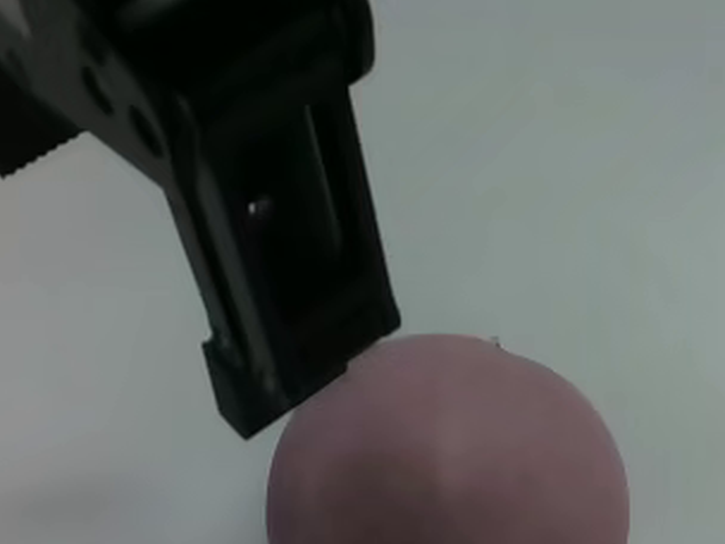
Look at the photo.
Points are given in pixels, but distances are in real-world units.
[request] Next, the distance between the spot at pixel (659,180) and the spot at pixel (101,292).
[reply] About 123mm
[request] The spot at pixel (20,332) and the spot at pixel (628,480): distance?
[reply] About 134mm
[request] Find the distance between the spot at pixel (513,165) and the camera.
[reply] About 317mm
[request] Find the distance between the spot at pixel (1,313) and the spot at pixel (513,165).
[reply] About 116mm
